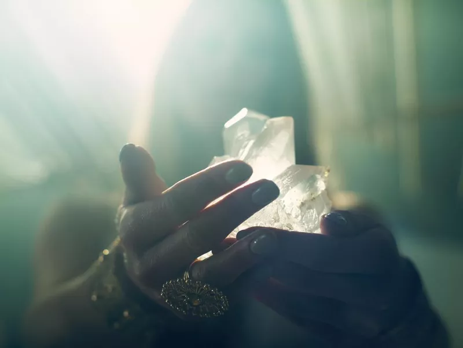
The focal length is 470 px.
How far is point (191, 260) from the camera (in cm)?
25.0
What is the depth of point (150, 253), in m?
0.255
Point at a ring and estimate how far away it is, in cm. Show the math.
Position in the image: (194, 297)
Edges: (162, 287), (227, 307)
Size in the image = sqrt((227 - 162)**2 + (307 - 287)**2) = 68 px
Actual size ~ 3.8 cm
Distance = focal length * actual size / size in the image = 470 * 3.8 / 68 = 26.3 cm
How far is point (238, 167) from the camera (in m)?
0.231
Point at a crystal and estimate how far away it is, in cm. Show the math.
Position in the image: (278, 169)
Edges: (239, 112), (315, 231)
Size in the image = sqrt((315 - 239)**2 + (231 - 112)**2) = 141 px
Actual size ~ 8.2 cm
Distance = focal length * actual size / size in the image = 470 * 8.2 / 141 = 27.3 cm
